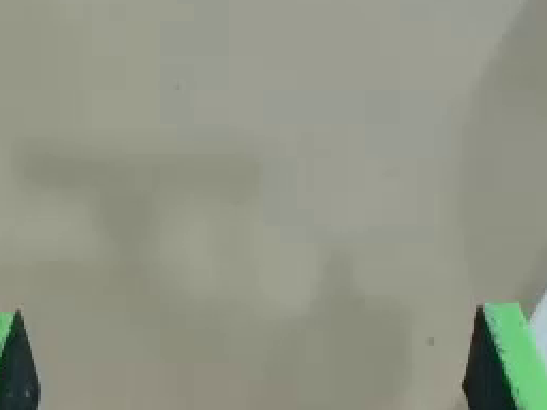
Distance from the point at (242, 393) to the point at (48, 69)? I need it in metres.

Somewhere around 0.128 m.

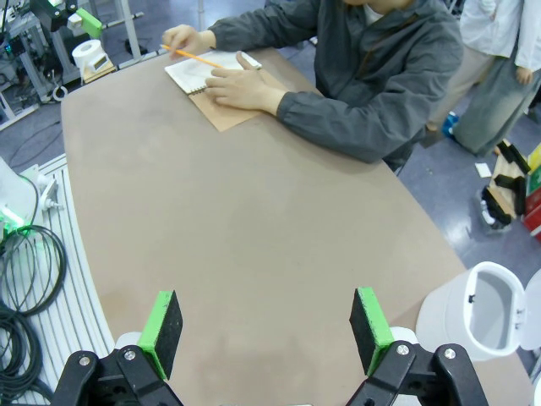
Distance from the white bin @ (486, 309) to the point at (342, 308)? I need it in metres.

Somewhere around 0.247 m.

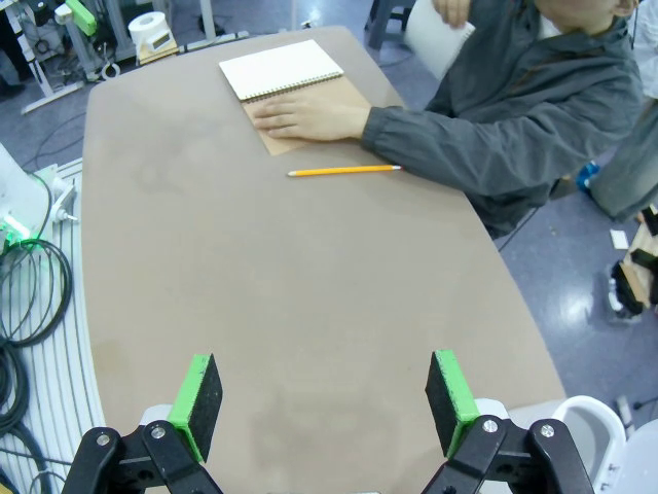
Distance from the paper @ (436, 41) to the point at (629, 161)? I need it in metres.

Somewhere around 1.534 m.

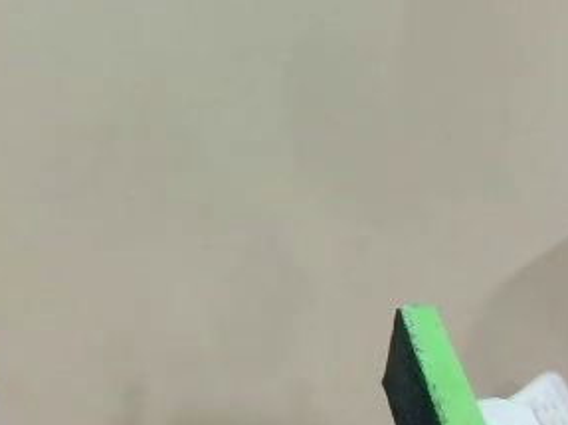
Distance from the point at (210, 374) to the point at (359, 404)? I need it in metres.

Somewhere around 0.096 m.

